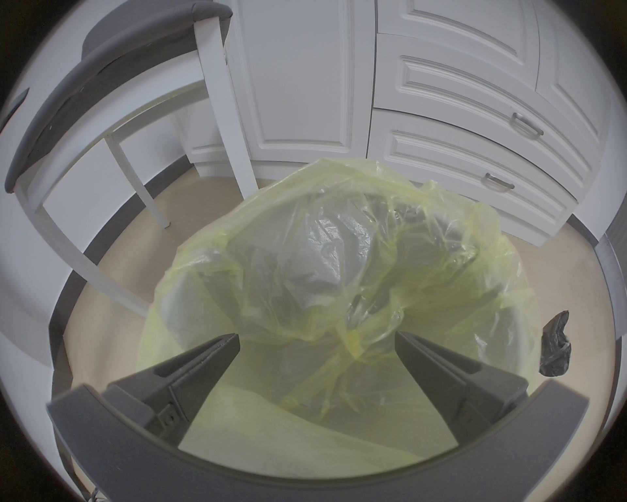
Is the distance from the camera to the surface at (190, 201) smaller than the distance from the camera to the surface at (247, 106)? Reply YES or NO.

NO

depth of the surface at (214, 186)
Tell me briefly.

Looks like 0.641 metres.

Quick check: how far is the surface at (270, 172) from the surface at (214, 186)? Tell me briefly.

Somewhere around 0.274 metres.

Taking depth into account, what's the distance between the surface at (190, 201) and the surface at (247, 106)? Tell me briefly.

Close to 0.432 metres.

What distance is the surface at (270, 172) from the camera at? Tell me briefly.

Roughly 0.587 metres.

